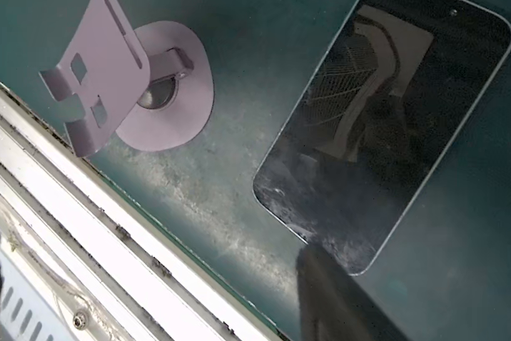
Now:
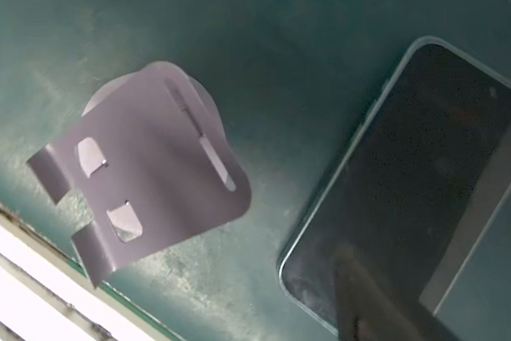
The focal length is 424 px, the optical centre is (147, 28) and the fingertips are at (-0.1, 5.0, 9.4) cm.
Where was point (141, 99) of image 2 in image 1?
[96, 16]
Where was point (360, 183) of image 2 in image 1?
[319, 103]
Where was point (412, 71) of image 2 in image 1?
[368, 0]
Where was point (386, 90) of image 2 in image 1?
[345, 20]
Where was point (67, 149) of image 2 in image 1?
[67, 65]
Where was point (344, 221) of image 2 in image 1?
[305, 137]
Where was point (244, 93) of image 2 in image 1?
[226, 36]
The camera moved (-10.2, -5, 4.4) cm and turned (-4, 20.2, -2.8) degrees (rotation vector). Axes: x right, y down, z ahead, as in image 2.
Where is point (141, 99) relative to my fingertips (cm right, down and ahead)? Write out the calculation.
Same point in image 1: (96, 16)
Lens distortion: small
Without the rotation = (96, 16) rotated by (4, -20.2, 2.8) degrees = (-69, -24)
Disparity in x = -69 - 141 = -210 px
Pixels from centre = -69 - 147 = -216 px
Depth = (focal length × move right - pixels from centre × move ahead) / disparity = (424 × (-10.2) - (-216) × 4.4) / (-210) = (-4324.8 - (-950.4)) / (-210) = -3374.4 / (-210) = 16.1 cm
Right of the camera ≈ -0.2 cm
Down from the camera ≈ 2.5 cm
Offset = (right, down, depth) - fingertips = (-0.2, 2.5, 16.1) - (-0.1, 5.0, 9.4) = (-0.1, -2.5, 6.7) cm
Would closing now pinch that exact spot? no
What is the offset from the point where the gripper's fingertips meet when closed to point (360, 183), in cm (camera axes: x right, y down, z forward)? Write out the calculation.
Same point in image 1: (319, 103)
Lens distortion: small
Without the rotation = (319, 103) rotated by (4, -20.2, 2.8) degrees = (157, 72)
Disparity in x = 157 - 360 = -203 px
Pixels from centre = 157 - 147 = 10 px
Depth = (focal length × move right - pixels from centre × move ahead) / disparity = (424 × (-10.2) - 10 × 4.4) / (-203) = (-4324.8 - 44) / (-203) = -4368.8 / (-203) = 21.5 cm
Right of the camera ≈ 10.8 cm
Down from the camera ≈ 7.4 cm
Offset = (right, down, depth) - fingertips = (10.8, 7.4, 21.5) - (-0.1, 5.0, 9.4) = (10.9, 2.4, 12.1) cm
Would closing now pinch that exact spot? no
